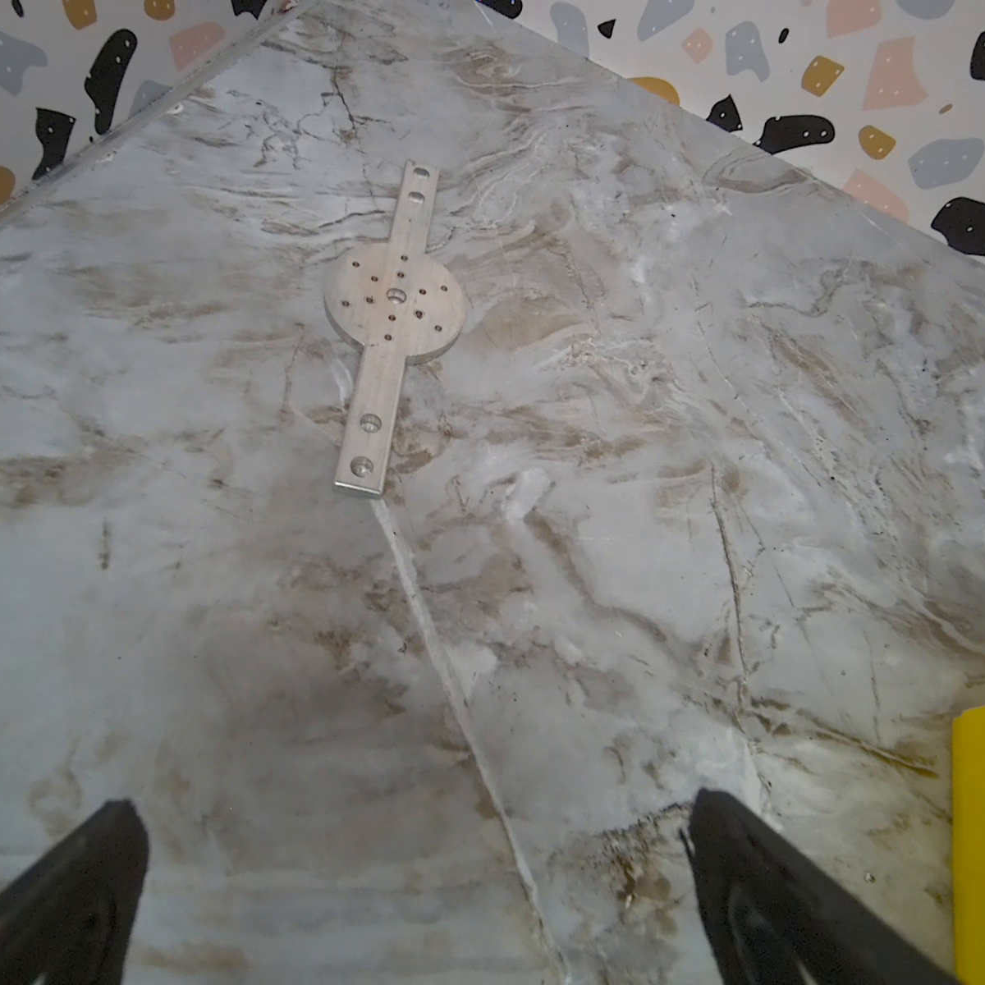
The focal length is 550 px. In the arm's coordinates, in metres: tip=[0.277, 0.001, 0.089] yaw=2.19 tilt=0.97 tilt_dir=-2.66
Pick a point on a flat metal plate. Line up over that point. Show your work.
Flat metal plate: pixel (395, 305)
Where the gripper would land: (361, 832)
Offset right in the picture ≈ 0.005 m
Offset up in the picture ≈ 0.199 m
Picture right, in the arm's axes = (cos(yaw), sin(yaw)) = (cos(2.19), sin(2.19)) = (-0.580, 0.814)
Picture up, in the arm's axes = (-sin(yaw), cos(yaw)) = (-0.814, -0.580)
Move = offset right * picture right + offset up * picture up = 0.005 * (-0.580, 0.814) + 0.199 * (-0.814, -0.580) = (-0.165, -0.111) m
Target = tip + move = (0.277, 0.001) + (-0.165, -0.111) = (0.112, -0.110) m
Distance to move = sqrt((-0.165)^2 + (-0.111)^2) = 0.199 m
Lined up before moving (within 0.02 m)? 0.199 >= 0.02, so no
